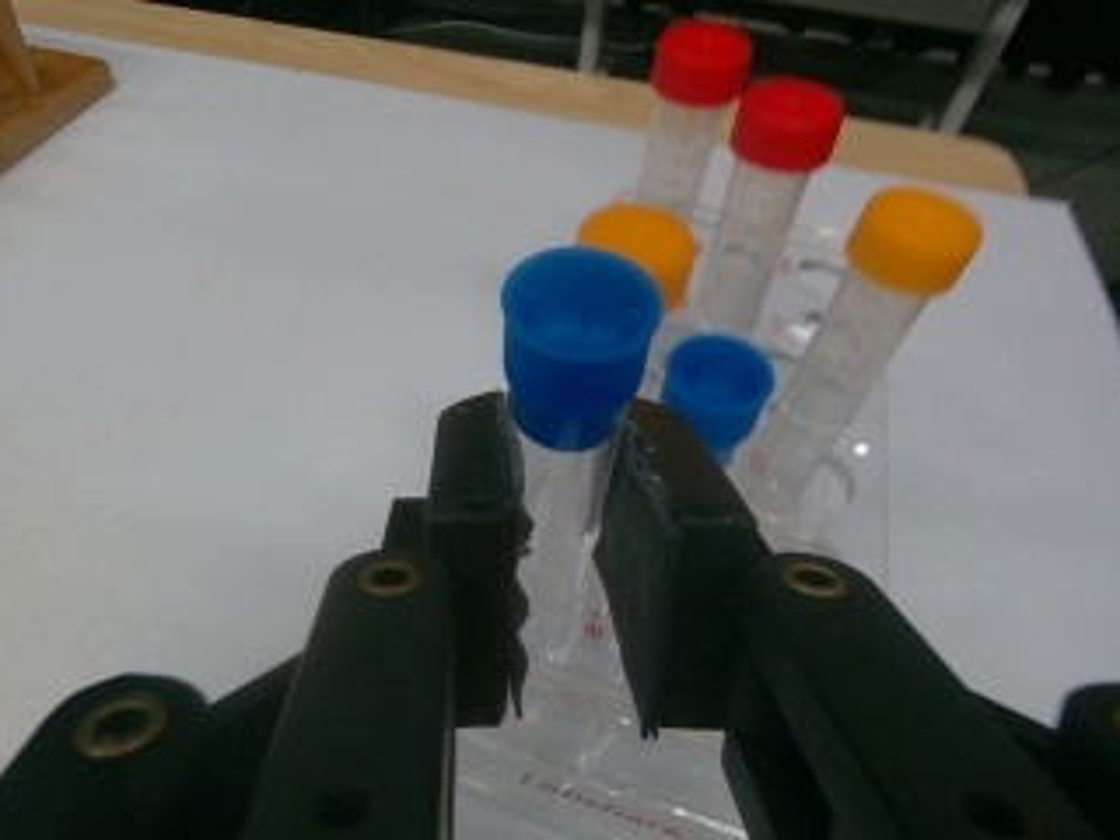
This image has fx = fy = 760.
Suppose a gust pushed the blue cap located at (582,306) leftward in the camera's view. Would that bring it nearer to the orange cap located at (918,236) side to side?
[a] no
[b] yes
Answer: a
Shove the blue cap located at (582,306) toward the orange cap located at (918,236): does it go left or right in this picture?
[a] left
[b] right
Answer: b
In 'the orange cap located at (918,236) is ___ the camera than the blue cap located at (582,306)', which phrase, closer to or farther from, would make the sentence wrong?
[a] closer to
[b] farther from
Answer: a
